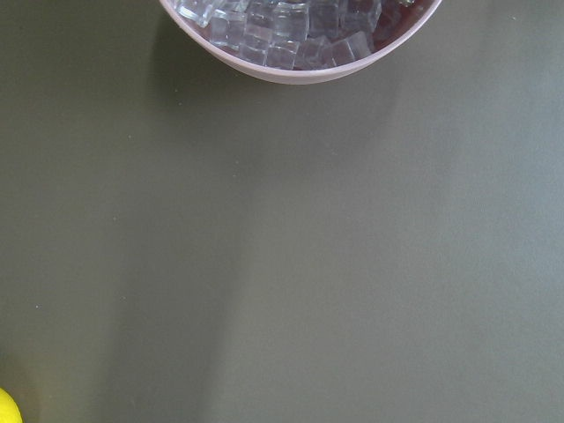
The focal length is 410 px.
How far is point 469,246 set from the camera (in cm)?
33.3

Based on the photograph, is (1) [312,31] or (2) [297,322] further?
(2) [297,322]

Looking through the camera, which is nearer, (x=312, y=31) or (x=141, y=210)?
(x=312, y=31)

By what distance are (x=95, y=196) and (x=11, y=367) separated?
0.156 meters

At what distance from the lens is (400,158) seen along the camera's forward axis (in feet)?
1.096

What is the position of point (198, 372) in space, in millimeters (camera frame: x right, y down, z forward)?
(-68, 132, 331)

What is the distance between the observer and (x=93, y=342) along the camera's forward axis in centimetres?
33.1

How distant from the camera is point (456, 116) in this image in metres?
0.335

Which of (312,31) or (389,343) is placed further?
(389,343)

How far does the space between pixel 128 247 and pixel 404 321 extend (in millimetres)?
233

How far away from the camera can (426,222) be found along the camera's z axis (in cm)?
33.3

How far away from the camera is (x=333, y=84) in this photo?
33.5 cm

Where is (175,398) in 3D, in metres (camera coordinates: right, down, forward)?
(-0.087, 0.153, 0.330)

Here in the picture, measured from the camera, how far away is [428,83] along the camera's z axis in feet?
1.099

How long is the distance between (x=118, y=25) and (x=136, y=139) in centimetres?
9.6

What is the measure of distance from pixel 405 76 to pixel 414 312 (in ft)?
0.635

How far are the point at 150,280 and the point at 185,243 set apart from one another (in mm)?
41

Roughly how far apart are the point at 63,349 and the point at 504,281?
36.3 centimetres

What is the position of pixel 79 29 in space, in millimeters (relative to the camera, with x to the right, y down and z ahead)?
(-168, -149, 335)

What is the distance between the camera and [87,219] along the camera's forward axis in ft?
1.091

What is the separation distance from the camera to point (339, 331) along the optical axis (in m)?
0.331
